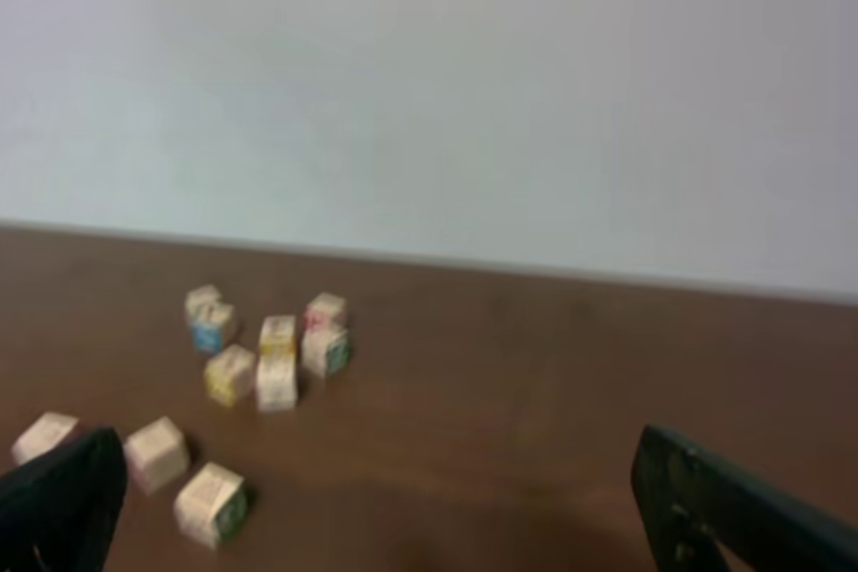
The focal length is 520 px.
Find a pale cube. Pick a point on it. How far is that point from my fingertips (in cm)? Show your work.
Where the fingertips would meet: pixel (369, 473), depth ≈ 9.5 cm
Pale cube: pixel (154, 445), depth ≈ 36.0 cm
Ahead = object depth − fingertip depth = 36.0 − 9.5 = 26.5 cm
Right of the fingertips ≈ -15.1 cm
Down from the fingertips ≈ 7.9 cm
Straight-line distance = √(ahead² + right² + down²) = √(26.5² + (-15.1)² + 7.9²) = 31.5 cm
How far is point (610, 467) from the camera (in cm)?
37.4
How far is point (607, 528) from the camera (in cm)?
33.3
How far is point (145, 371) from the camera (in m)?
0.476
